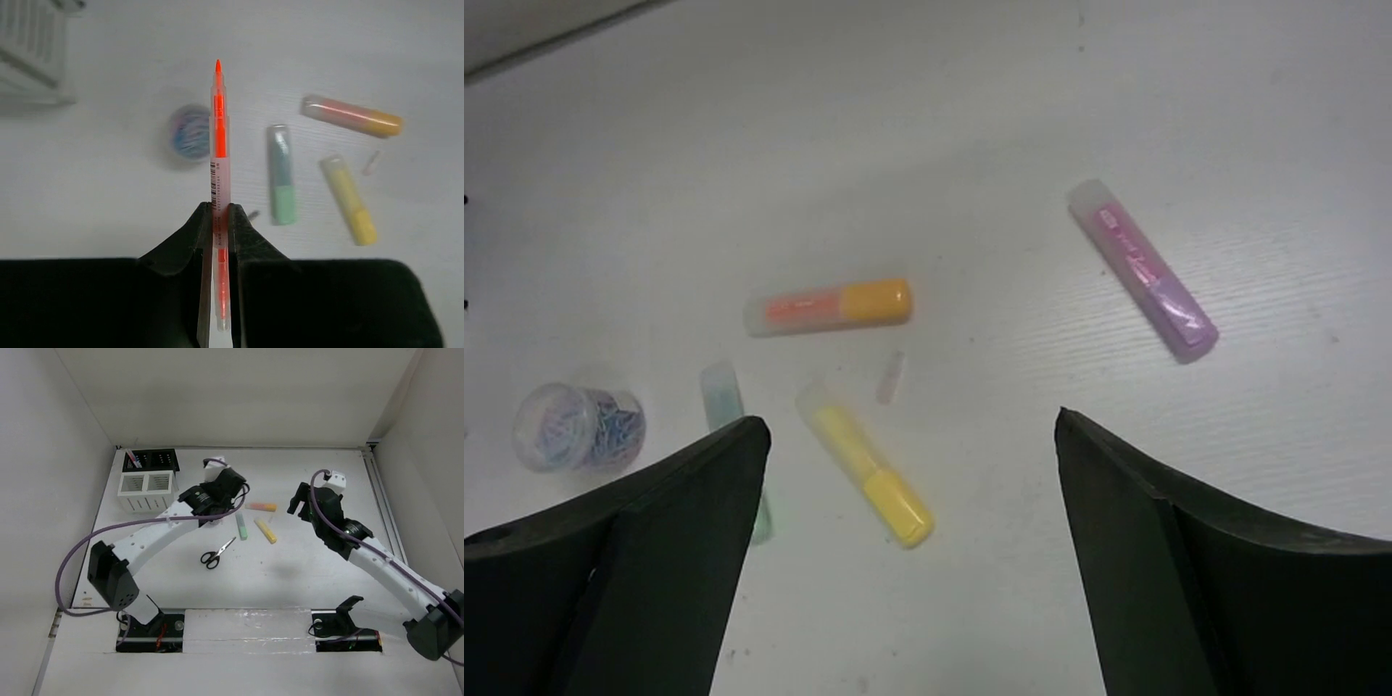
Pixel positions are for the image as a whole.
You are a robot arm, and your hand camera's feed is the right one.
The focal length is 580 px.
the pink marker at pixel [1143, 268] L/R	right
Euclidean distance to the orange marker at pixel [834, 308] from fingertips	23 cm
